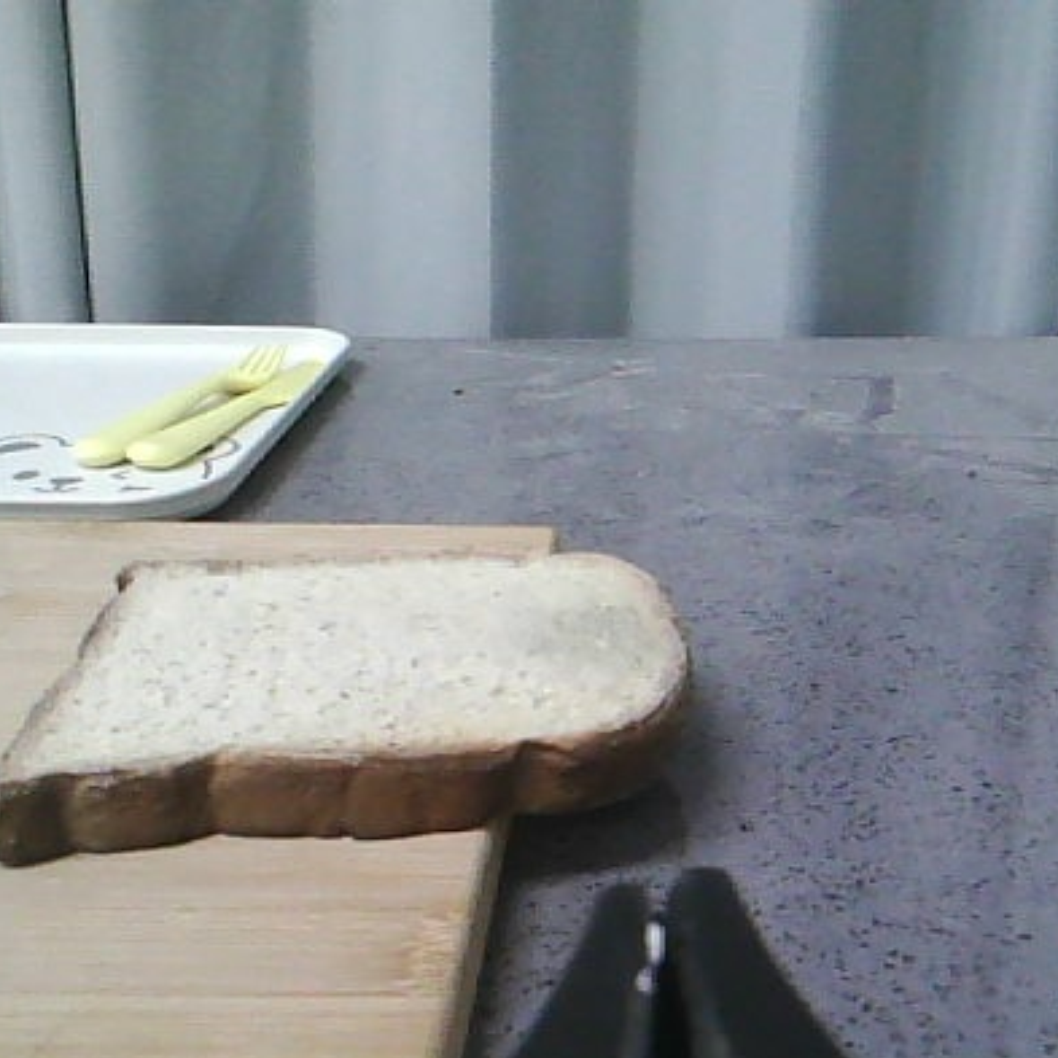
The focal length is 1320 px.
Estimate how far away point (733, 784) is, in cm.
31.0
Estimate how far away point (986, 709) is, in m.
0.345
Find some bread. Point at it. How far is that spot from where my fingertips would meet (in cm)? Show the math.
Where the fingertips would meet: at (684, 979), depth: about 11.7 cm
Bread: at (386, 698), depth: about 28.0 cm
Ahead = object depth - fingertip depth = 28.0 - 11.7 = 16.3 cm
Right of the fingertips: about -5.9 cm
Down from the fingertips: about -1.4 cm
Straight-line distance = sqrt(ahead^2 + right^2 + down^2) = sqrt(16.3^2 + (-5.9)^2 + (-1.4)^2) = 17.4 cm
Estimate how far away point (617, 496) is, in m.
0.499
